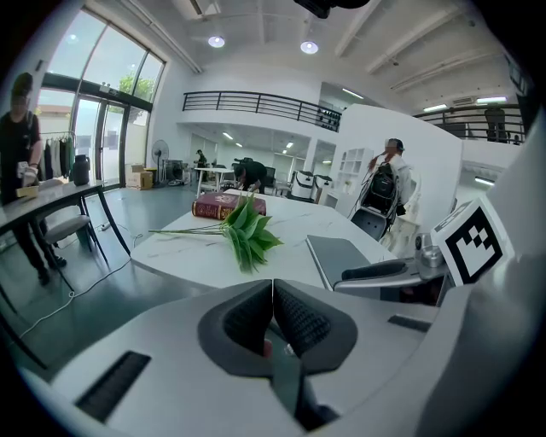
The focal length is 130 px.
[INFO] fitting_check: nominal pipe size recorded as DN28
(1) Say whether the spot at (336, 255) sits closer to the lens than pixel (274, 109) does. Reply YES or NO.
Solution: YES
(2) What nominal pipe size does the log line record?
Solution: The log line records a nominal pipe size of DN28.
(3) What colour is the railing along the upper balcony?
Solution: The railing along the upper balcony is black.
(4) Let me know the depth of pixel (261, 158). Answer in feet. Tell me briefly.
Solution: Estimated at 22.0 ft.
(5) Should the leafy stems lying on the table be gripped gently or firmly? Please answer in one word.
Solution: Gently
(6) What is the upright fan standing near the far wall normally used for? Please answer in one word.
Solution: Cooling
